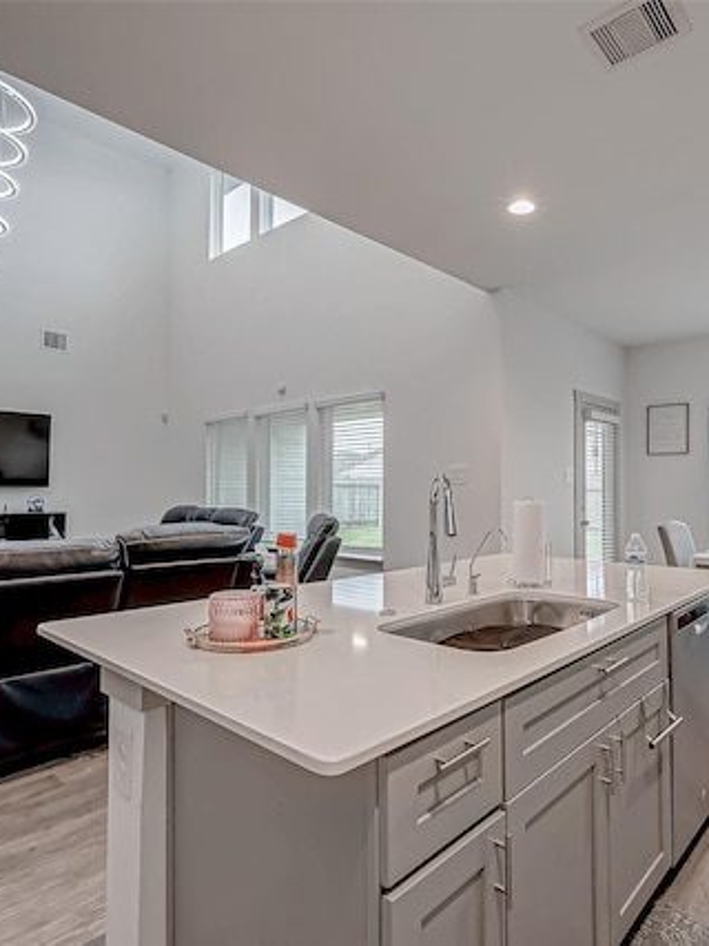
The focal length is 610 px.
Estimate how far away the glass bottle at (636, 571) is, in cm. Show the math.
Edge pixels: (635, 532), (635, 601)
True size ~ 27.0 cm
Size in the image = 601 - 532 = 69 px
Distance = focal length * true size / size in the image = 610 * 27.0 / 69 = 238.7 cm
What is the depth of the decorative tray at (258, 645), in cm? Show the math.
Edge pixels: (185, 641), (317, 633)
True size ~ 29.9 cm
Size in the image = sqrt((317 - 185)**2 + (641 - 633)**2) = 132 px
Distance = focal length * true size / size in the image = 610 * 29.9 / 132 = 138.2 cm
